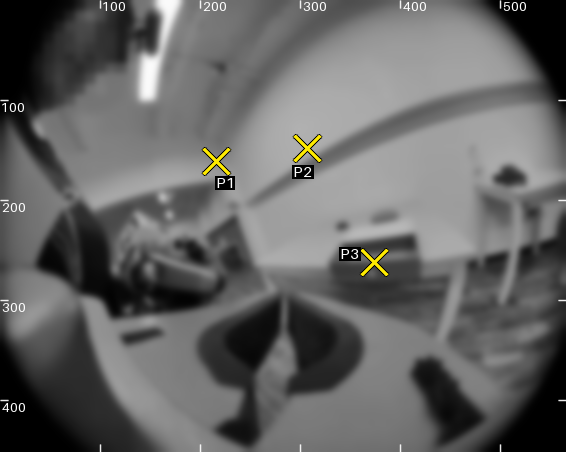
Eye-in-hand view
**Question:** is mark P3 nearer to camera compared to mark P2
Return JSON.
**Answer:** {"estimate": true}

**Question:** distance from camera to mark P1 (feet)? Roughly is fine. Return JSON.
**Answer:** {"estimate_ft": 8}

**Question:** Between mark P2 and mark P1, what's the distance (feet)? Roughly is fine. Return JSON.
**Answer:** {"estimate_ft": 6}

